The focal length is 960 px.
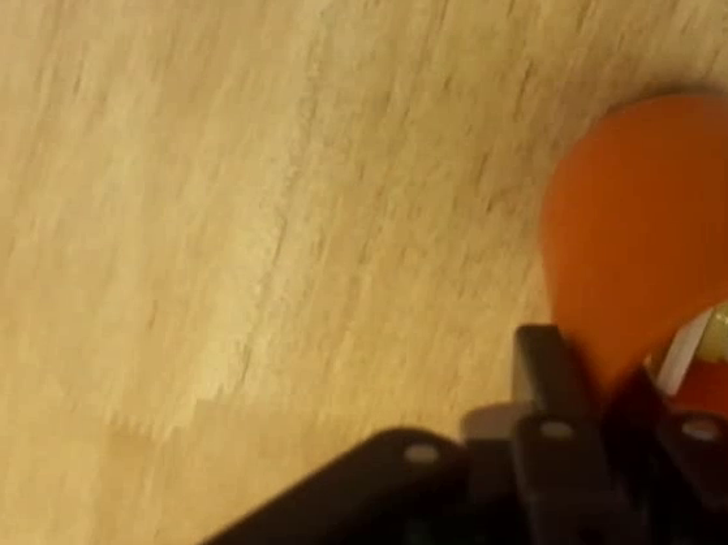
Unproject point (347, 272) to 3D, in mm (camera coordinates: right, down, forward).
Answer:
(-4, 0, 237)

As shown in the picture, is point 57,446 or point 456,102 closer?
point 456,102

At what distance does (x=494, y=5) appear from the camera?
0.21 m

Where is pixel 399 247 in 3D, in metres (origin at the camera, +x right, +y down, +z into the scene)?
(0.009, -0.006, 0.233)

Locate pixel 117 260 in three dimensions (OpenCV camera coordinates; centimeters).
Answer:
(-6.1, -0.3, 23.9)

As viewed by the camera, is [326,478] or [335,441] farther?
[335,441]

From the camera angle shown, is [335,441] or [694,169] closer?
[694,169]

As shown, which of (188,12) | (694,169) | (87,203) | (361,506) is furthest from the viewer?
(87,203)

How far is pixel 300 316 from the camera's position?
24.3cm

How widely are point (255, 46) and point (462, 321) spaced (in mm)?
84

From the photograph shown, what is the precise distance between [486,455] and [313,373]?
123 mm

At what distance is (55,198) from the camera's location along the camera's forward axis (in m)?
0.23

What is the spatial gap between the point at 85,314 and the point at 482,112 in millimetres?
113

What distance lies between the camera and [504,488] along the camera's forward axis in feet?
0.40

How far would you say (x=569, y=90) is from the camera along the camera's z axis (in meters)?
0.21

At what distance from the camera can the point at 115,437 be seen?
26.1 cm

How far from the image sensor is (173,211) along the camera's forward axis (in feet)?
0.76

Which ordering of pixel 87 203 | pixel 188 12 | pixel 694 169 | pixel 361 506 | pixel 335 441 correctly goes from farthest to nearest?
pixel 335 441 → pixel 87 203 → pixel 188 12 → pixel 694 169 → pixel 361 506

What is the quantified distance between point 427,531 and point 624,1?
0.445 feet

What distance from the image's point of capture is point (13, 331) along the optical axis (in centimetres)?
25.0

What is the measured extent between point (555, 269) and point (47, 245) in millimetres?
127

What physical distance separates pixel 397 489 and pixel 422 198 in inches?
4.85

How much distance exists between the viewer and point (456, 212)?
0.23m
